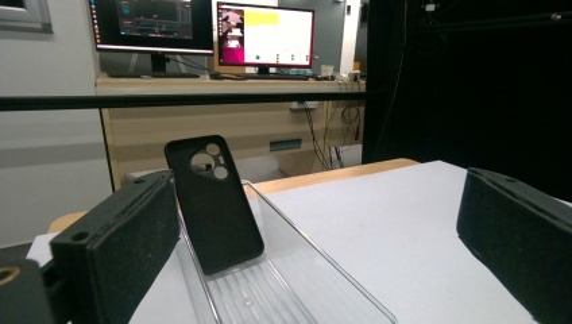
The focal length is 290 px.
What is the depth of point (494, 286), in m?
0.317
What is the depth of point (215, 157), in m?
0.379
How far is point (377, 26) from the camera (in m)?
1.487
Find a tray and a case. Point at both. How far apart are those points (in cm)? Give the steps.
Tray: pixel (283, 284), depth: about 30.5 cm
Case: pixel (213, 203), depth: about 34.9 cm
Gap in the image plane: about 11.5 cm
Depth gap = 34.9 - 30.5 = 4.4 cm
Distance = sqrt(gap in the image plane^2 + depth gap^2) = sqrt(11.5^2 + 4.4^2) = 12.3 cm
